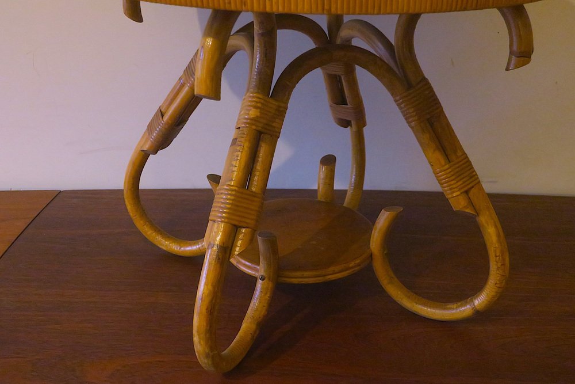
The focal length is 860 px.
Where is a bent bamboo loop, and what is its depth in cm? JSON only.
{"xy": [227, 232], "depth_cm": 99.4}
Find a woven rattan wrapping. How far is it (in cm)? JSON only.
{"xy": [237, 206], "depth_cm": 99.8}
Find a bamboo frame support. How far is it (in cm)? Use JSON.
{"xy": [264, 141], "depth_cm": 102.1}
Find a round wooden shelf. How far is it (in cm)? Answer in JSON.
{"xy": [311, 241], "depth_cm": 122.8}
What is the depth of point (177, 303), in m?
1.208
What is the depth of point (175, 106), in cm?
117.4
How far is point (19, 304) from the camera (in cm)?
120.2
